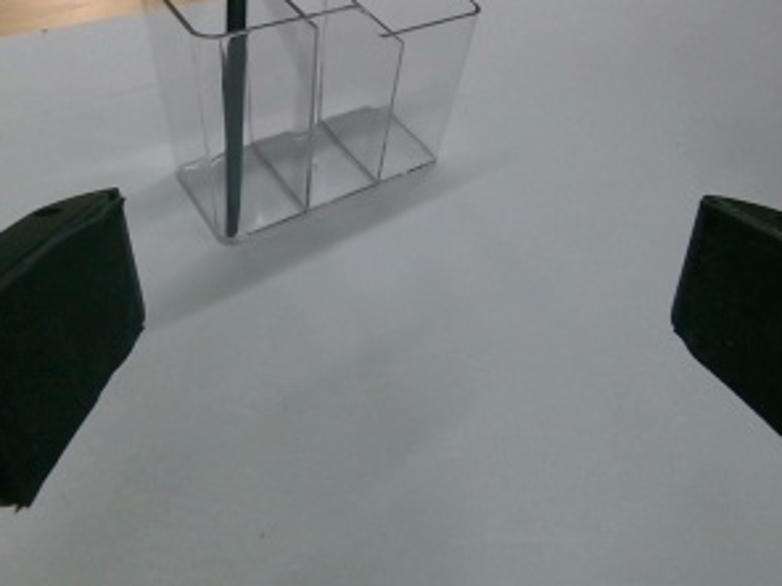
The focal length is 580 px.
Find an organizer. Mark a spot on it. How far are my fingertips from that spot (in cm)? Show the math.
Where the fingertips would meet: pixel (400, 244), depth ≈ 10.8 cm
Organizer: pixel (350, 46), depth ≈ 21.2 cm
Forward = object depth - fingertip depth = 21.2 - 10.8 = 10.4 cm
Right of the fingertips ≈ -1.4 cm
Down from the fingertips ≈ -7.8 cm
Total distance = sqrt(forward^2 + right^2 + down^2) = sqrt(10.4^2 + (-1.4)^2 + (-7.8)^2) = 13.1 cm
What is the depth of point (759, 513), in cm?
20.9
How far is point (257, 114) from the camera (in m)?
0.21
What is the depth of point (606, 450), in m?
0.22
